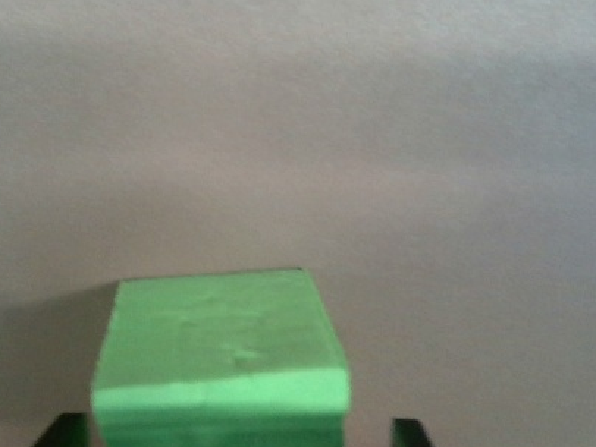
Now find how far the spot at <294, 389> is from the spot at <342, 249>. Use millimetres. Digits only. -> 70
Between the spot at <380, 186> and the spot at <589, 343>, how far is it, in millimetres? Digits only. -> 106
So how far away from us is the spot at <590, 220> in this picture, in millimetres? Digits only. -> 198
